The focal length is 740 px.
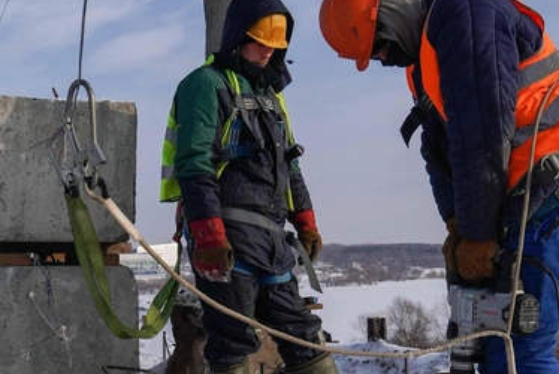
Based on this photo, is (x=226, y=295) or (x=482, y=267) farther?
(x=226, y=295)

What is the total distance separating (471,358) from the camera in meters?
2.44

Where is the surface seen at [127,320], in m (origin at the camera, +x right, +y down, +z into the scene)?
(-0.76, 0.67, 3.66)

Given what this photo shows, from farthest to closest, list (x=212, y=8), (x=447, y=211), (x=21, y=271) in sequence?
(x=212, y=8)
(x=21, y=271)
(x=447, y=211)

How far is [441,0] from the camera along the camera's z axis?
2.38 metres

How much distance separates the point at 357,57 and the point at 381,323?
406 cm

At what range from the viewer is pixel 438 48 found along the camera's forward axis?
2.35 m

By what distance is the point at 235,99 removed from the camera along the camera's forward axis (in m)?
3.17

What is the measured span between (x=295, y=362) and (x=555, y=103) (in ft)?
5.06

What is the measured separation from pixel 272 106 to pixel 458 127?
4.00 feet

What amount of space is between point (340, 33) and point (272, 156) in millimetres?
782

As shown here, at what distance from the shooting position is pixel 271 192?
3226mm

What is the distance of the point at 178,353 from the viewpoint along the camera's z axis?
13.1 ft

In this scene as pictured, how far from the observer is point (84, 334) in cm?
360

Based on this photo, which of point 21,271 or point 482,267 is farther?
point 21,271

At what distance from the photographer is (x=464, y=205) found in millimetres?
2333

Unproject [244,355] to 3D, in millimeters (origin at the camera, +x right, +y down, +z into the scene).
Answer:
(-149, 712, 3079)

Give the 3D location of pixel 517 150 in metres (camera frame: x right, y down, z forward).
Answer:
(0.75, -0.11, 2.33)

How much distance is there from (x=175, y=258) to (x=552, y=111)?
1.82 metres

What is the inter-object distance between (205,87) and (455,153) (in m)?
1.21

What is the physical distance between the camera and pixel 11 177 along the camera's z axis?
3.62 meters

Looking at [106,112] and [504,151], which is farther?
[106,112]

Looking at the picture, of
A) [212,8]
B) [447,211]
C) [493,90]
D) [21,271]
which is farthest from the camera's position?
[212,8]
